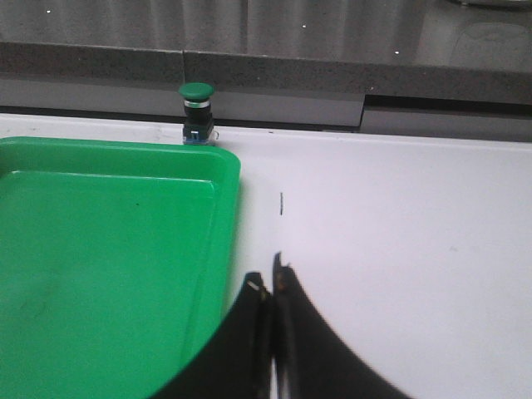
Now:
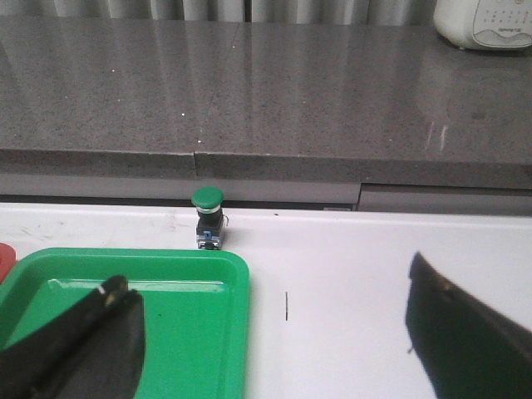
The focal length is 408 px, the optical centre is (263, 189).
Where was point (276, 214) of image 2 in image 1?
[271, 132]
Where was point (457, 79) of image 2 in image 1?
[463, 19]
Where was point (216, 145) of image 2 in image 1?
[208, 47]
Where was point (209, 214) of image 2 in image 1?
[197, 108]
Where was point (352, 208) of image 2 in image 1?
[354, 130]
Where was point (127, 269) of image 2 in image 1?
[102, 162]
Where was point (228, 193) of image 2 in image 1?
[219, 109]
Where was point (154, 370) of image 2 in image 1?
[126, 250]
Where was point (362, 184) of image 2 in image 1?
[366, 97]
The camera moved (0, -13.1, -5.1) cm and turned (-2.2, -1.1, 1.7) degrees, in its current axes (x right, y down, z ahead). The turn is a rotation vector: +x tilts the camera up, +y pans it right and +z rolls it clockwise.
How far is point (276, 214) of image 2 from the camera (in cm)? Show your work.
Match in image 1: (271, 132)
Lens distortion: small
Without the rotation = (271, 132) rotated by (2.2, 1.1, -1.7) degrees = (277, 116)
Parallax in y = 116 − 214 = -98 px
Pixels from centre = 116 − 189 = -73 px
Depth = (focal length × move down − pixels from centre × move ahead) ÷ parallax = (408 × (-13.1) − (-73) × (-5.1)) ÷ (-98) = (-5344.8 − 372.3) ÷ (-98) = -5717.1 ÷ (-98) = 58.3 cm
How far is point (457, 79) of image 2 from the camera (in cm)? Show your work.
Match in image 1: (463, 19)
Lens distortion: small
Without the rotation = (463, 19) rotated by (2.2, 1.1, -1.7) degrees = (471, -8)
Parallax in y = -8 − 79 = -87 px
Pixels from centre = -8 − 189 = -197 px
Depth = (focal length × move down − pixels from centre × move ahead) ÷ parallax = (408 × (-13.1) − (-197) × (-5.1)) ÷ (-87) = (-5344.8 − 1004.7) ÷ (-87) = -6349.5 ÷ (-87) = 73.0 cm
